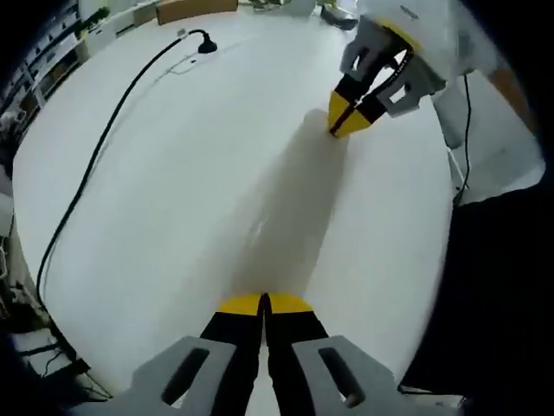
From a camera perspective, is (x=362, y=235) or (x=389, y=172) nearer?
(x=362, y=235)

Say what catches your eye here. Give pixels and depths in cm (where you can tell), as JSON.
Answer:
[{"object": "plug", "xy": [204, 43]}, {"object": "bare white table", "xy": [172, 191], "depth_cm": 16.0}, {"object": "black cable", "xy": [95, 156]}]

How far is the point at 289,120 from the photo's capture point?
204mm

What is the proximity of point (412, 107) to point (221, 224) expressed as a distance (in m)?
0.198

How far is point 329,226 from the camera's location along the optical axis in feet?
0.573

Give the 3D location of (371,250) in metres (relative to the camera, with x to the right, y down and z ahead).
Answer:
(0.111, 0.044, 0.177)

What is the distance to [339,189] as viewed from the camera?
0.188 meters

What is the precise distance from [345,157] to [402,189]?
101mm

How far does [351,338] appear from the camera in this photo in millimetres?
147

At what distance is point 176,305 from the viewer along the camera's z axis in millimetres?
133

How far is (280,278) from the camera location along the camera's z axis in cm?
15.5

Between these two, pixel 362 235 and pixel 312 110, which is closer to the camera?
pixel 362 235

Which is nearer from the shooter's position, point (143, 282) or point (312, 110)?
point (143, 282)

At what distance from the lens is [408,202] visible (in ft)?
0.676

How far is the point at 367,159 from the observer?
20.9 cm

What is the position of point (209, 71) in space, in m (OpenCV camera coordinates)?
(-0.097, -0.215, 0.213)

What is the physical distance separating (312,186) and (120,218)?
0.205m

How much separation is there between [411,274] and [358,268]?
0.098 metres
